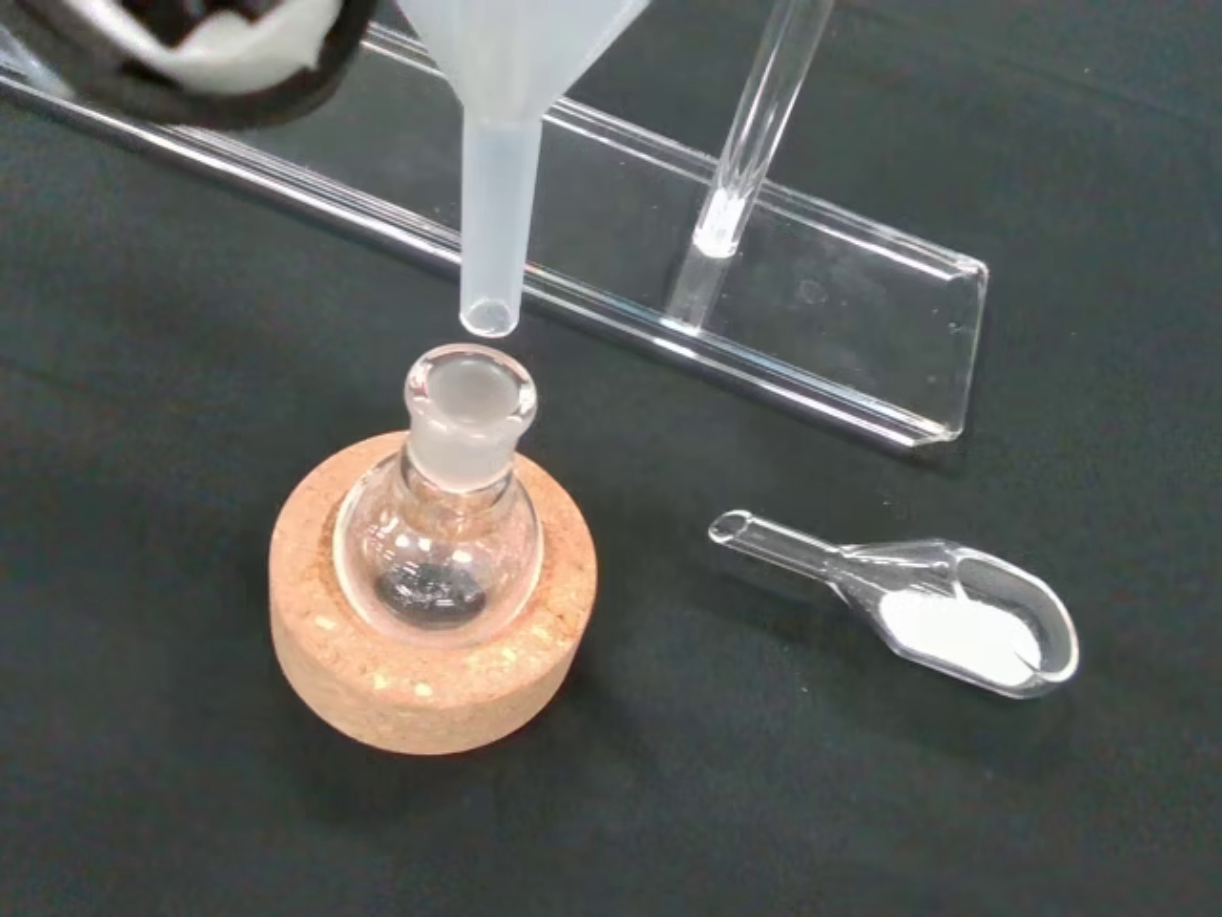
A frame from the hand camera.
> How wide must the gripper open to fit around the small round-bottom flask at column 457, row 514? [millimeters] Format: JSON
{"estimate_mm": 43}
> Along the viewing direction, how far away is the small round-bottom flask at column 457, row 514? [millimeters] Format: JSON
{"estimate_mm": 255}
